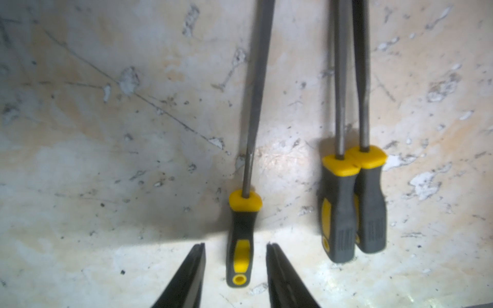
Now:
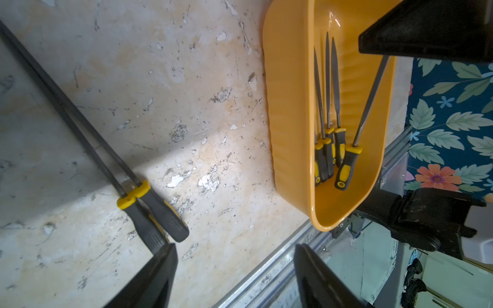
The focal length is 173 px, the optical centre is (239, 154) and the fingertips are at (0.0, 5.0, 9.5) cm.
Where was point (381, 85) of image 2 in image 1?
out of view
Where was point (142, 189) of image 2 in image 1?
[374, 159]
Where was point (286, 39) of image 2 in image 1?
out of view
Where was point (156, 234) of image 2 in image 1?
[352, 230]
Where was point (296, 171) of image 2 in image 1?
out of view
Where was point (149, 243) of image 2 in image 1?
[338, 238]
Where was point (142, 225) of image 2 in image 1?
[344, 209]
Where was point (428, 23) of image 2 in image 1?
out of view
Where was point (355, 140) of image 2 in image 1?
out of view
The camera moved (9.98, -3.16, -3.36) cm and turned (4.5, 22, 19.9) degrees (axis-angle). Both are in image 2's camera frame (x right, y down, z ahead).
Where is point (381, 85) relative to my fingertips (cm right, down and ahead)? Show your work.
In image 1: out of view, so can't triangulate
Depth ≈ 21.8 cm
Right of the camera ≈ 18.0 cm
Down from the camera ≈ -8.2 cm
From the fingertips = (right, down, depth) - fingertips = (18.0, -8.2, 21.8) - (0.0, 5.0, 9.5) = (18.0, -13.2, 12.3) cm
Is that point where the fingertips would close? no
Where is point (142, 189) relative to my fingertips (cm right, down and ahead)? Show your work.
In image 1: (374, 159)
Lens distortion: small
Without the rotation = (374, 159) rotated by (-4.5, -22, -19.9) degrees = (286, 143)
Shift in x = 286 - 142 = 144 px
Pixels from centre = 286 - 239 = 47 px
Depth = (focal length * move right - pixels from centre * move ahead) / shift = (173 * 9.98 - 47 * (-3.36)) / 144 = (1726.54 - (-157.92)) / 144 = 1884.46 / 144 = 13.1 cm
Right of the camera ≈ -7.3 cm
Down from the camera ≈ 2.5 cm
From the fingertips = (right, down, depth) - fingertips = (-7.3, 2.5, 13.1) - (0.0, 5.0, 9.5) = (-7.3, -2.5, 3.6) cm
Is that point where the fingertips would close? no
